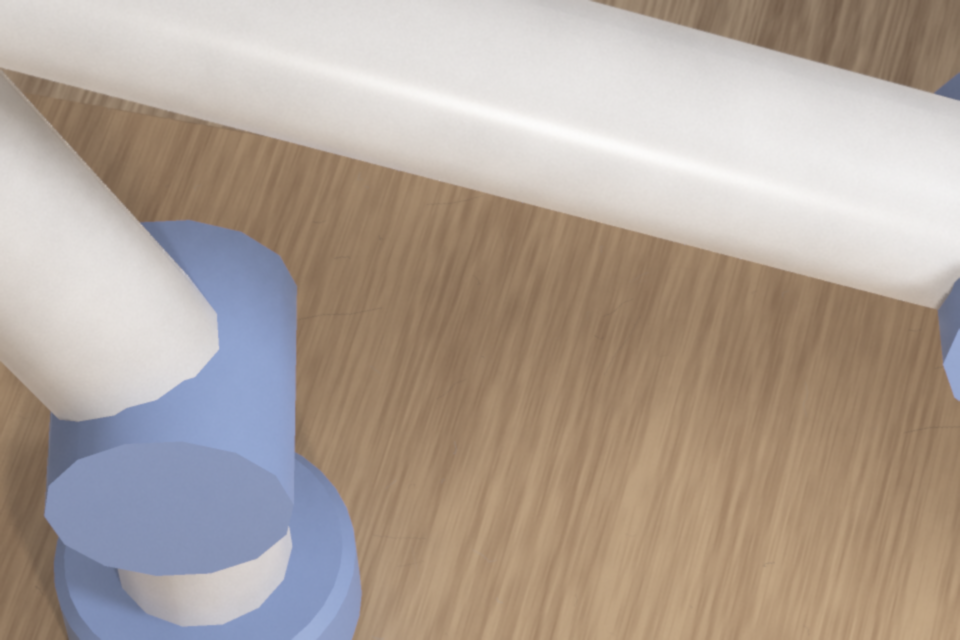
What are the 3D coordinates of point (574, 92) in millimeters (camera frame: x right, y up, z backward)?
(25, 61, -1066)

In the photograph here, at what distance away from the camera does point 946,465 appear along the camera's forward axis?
4.489 feet

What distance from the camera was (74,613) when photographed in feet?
4.30

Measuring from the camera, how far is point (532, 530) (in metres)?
1.36

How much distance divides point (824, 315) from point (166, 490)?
0.30 metres

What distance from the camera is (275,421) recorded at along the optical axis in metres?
1.22

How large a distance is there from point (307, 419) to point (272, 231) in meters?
0.08

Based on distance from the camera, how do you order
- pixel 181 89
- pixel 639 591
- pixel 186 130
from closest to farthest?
pixel 181 89, pixel 639 591, pixel 186 130

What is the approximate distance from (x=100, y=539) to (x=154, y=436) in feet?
0.19

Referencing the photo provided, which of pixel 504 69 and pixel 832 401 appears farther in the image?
pixel 832 401

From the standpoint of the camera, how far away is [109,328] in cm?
117.7

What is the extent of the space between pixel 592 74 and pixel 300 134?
0.264 feet

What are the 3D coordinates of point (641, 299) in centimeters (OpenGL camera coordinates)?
(5.8, 0.7, -141.6)

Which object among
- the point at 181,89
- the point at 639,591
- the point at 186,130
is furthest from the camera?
the point at 186,130

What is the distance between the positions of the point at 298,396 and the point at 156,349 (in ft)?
0.69

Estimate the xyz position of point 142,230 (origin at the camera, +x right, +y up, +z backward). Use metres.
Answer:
(-0.102, 0.027, -1.194)

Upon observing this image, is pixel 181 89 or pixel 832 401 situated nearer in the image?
pixel 181 89

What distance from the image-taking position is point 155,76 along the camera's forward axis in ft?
3.45

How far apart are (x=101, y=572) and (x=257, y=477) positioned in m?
0.13

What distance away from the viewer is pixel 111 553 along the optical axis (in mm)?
1244

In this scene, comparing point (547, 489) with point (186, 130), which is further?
point (186, 130)

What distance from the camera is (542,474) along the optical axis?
4.509 ft

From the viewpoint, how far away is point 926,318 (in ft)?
4.61
